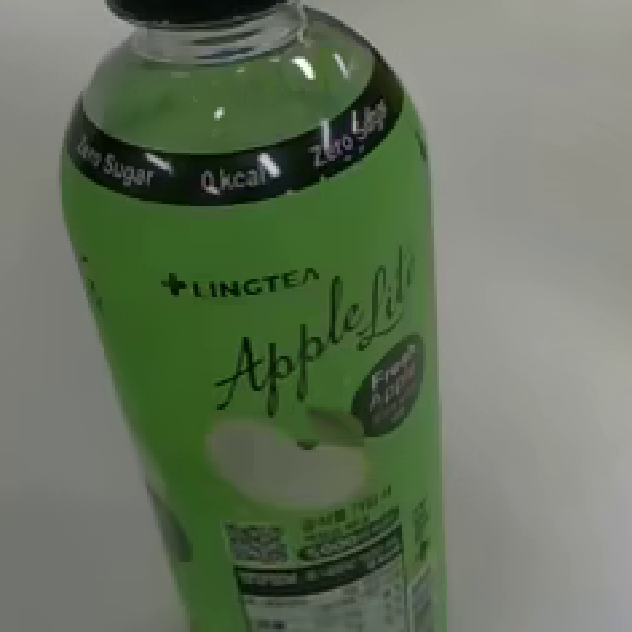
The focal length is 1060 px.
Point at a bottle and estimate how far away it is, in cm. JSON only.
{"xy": [269, 298], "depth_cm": 16.0}
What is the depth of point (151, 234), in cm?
15.7
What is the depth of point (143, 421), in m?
0.188
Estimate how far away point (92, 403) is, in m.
0.345
